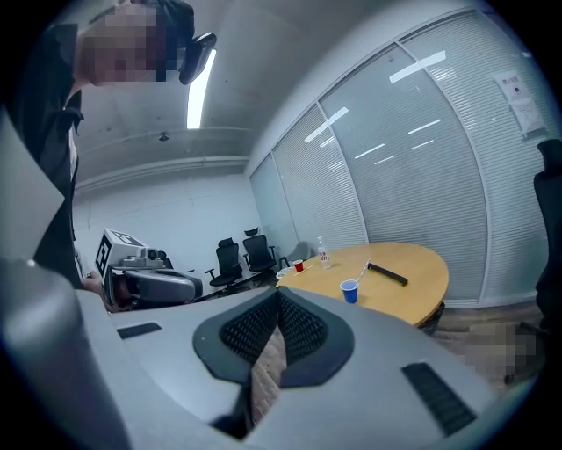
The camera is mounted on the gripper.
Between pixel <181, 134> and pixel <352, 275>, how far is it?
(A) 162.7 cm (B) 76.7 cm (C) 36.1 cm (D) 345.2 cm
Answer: (D) 345.2 cm
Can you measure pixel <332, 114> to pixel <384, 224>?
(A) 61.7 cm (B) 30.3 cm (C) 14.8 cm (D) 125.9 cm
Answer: (D) 125.9 cm
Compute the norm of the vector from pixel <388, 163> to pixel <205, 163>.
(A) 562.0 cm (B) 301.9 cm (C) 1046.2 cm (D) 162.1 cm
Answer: (B) 301.9 cm
